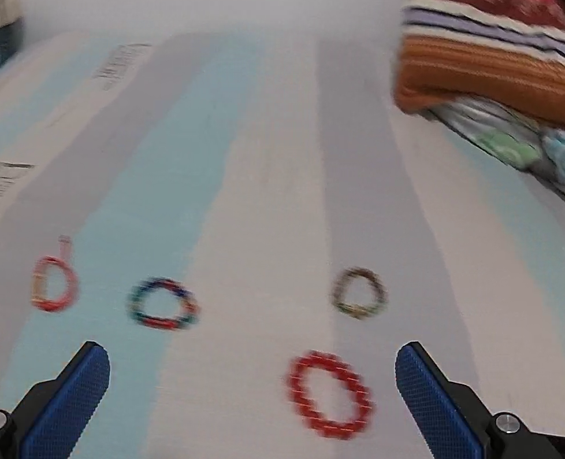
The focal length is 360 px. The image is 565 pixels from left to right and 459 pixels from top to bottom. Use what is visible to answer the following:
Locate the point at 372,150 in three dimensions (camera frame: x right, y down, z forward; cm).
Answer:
(15.8, -13.8, 60.0)

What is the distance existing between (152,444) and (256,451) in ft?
0.27

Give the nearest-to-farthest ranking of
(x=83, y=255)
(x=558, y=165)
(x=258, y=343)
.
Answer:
1. (x=258, y=343)
2. (x=83, y=255)
3. (x=558, y=165)

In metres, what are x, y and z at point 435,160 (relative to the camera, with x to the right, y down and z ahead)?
(0.284, -0.128, 0.608)

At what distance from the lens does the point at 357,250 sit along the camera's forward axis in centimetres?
40.7

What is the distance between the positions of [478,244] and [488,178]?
0.23m

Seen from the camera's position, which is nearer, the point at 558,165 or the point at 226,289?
the point at 226,289

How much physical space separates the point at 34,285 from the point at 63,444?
0.32 m

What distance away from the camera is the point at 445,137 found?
2.279 ft

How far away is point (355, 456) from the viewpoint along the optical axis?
0.768 ft

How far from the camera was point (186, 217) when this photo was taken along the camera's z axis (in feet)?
1.38

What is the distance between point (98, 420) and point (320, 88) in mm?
753

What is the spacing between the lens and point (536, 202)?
56.2 cm

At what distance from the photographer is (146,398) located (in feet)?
0.82

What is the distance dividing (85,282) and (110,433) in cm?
16.5

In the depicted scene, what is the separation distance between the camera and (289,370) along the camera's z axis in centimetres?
28.7

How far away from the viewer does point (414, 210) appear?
0.48 metres

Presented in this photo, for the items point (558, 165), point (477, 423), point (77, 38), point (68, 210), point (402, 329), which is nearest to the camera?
point (477, 423)

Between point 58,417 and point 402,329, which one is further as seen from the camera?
point 402,329

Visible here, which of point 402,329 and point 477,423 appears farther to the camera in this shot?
point 402,329

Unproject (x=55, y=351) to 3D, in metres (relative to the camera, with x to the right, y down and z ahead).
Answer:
(-0.206, 0.110, 0.263)

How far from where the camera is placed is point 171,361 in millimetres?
278

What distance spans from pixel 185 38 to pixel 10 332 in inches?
37.30
